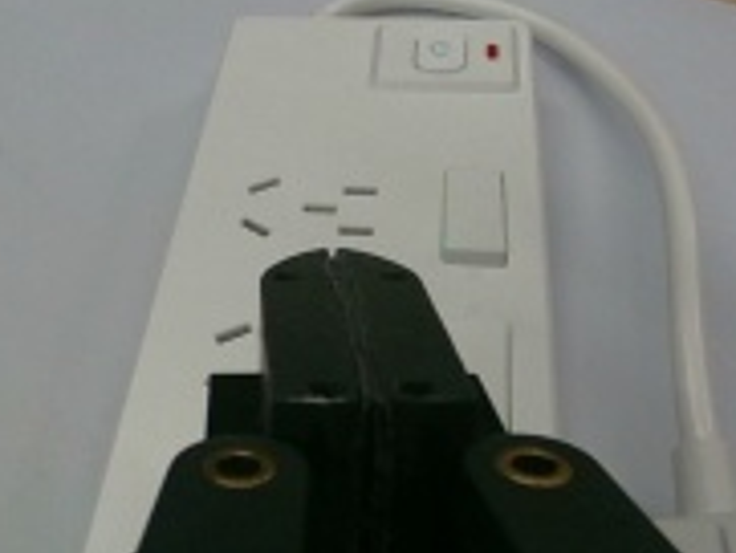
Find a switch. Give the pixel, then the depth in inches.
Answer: <445, 58>, 9.5 inches
